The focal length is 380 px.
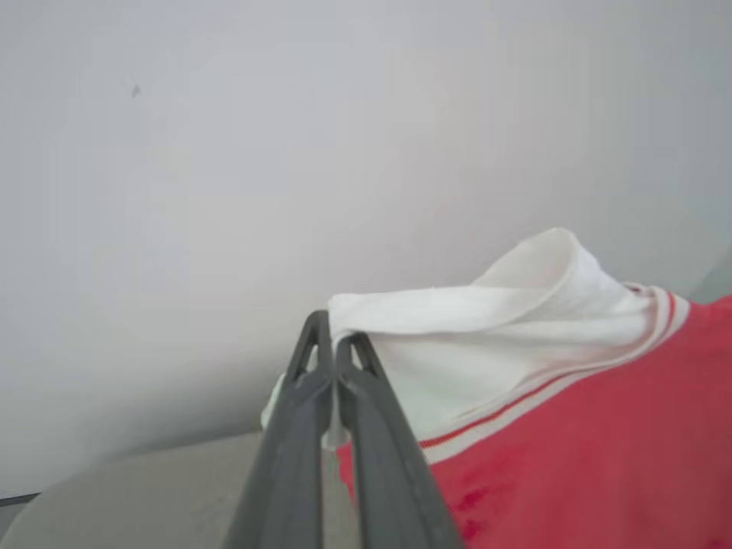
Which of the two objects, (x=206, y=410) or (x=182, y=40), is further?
(x=206, y=410)

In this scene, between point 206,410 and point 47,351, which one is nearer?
point 47,351

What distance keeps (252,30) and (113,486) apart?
19.17 inches

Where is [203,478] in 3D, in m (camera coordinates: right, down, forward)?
(-0.181, 0.227, 0.407)

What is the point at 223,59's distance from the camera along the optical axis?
271 mm

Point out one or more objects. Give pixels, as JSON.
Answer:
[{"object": "pale wall", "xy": [152, 190]}, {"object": "white sleeve fabric", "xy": [496, 336]}]

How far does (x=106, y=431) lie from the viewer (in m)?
0.491

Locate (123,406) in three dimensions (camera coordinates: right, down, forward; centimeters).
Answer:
(-31.5, 17.2, 46.6)

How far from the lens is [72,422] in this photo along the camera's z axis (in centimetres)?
46.4

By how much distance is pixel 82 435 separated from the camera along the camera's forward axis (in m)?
0.485

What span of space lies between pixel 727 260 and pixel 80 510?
2.881 feet

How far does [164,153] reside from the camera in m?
0.292

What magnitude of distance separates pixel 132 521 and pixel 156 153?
0.368m

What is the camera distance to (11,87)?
234 mm

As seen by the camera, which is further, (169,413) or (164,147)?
(169,413)

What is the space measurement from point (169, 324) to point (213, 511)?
19.9 centimetres

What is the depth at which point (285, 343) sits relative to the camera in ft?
1.488

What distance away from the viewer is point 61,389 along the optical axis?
1.382ft
